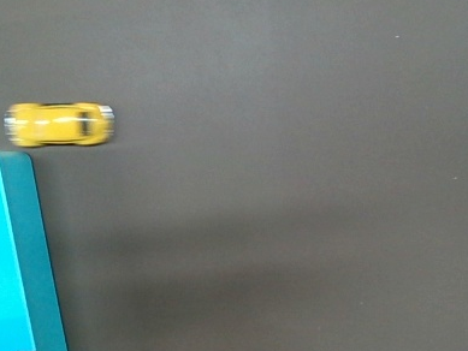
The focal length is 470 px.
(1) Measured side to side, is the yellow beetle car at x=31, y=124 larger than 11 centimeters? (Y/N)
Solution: N
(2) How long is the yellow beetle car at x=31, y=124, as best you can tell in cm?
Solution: Approx. 12.4 centimeters
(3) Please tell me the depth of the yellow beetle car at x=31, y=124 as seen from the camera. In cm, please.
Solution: Approx. 51.1 centimeters
